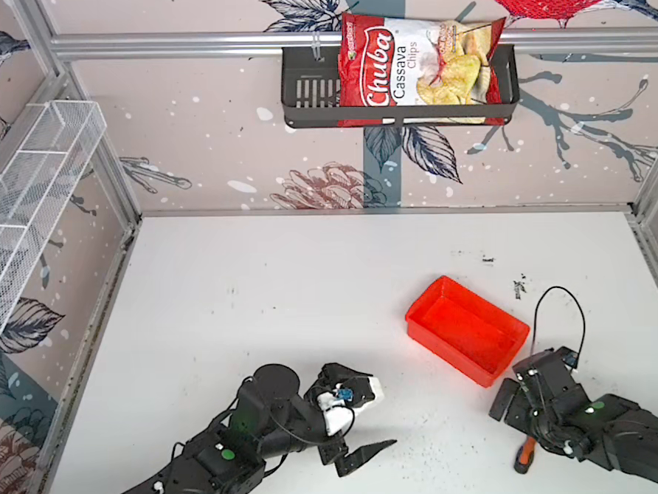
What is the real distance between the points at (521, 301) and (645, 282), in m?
0.272
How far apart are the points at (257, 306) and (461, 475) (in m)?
0.490
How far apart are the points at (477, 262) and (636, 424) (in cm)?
57.4
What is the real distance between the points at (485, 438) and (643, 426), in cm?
33.9
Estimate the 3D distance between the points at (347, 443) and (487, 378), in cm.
31.9
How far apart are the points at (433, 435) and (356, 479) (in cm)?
14.6
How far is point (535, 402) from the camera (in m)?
0.719
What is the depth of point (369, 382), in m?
0.670
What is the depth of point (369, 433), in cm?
91.0
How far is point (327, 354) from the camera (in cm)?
99.4
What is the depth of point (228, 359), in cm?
99.5
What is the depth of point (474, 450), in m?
0.880
